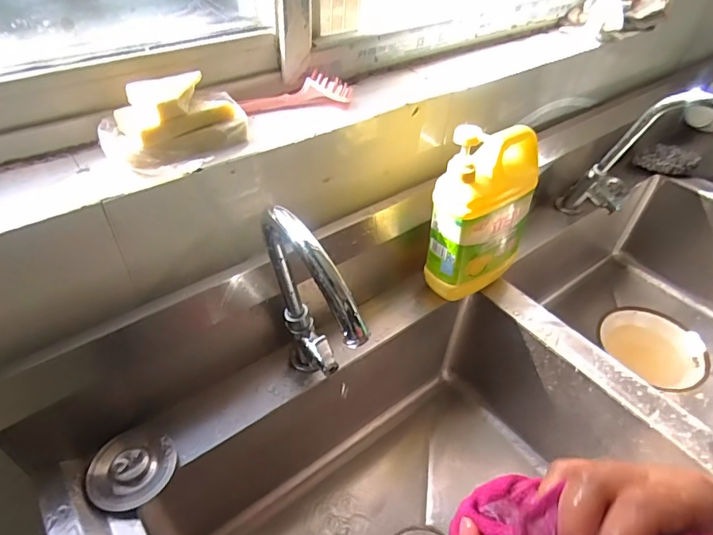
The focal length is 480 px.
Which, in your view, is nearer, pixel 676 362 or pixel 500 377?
pixel 500 377

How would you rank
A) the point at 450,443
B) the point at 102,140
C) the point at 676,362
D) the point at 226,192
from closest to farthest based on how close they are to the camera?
the point at 102,140 < the point at 226,192 < the point at 450,443 < the point at 676,362

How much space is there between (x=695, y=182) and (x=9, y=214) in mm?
1133

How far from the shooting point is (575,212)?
2.860 ft

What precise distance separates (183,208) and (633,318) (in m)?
0.859

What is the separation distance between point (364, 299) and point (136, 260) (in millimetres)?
329

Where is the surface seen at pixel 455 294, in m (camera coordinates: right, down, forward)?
(0.137, 0.037, 0.664)

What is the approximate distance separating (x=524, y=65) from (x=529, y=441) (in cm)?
63.3

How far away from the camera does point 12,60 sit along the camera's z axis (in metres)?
0.440

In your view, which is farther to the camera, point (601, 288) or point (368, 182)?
point (601, 288)

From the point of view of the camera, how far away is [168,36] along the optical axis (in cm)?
49.3

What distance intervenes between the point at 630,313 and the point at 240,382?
758 mm

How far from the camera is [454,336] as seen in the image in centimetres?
84.3

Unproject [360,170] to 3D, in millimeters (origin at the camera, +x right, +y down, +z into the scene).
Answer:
(6, -128, 631)

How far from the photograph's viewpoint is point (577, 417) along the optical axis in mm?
673

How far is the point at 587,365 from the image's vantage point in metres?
0.620

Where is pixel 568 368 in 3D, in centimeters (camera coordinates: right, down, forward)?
(28.1, 13.4, 63.6)

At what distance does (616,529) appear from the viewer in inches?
8.53

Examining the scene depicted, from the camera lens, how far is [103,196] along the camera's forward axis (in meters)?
0.434

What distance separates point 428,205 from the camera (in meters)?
0.655

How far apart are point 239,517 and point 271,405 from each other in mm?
218

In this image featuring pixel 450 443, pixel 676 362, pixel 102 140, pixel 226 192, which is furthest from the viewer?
pixel 676 362

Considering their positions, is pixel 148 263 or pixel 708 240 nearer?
pixel 148 263
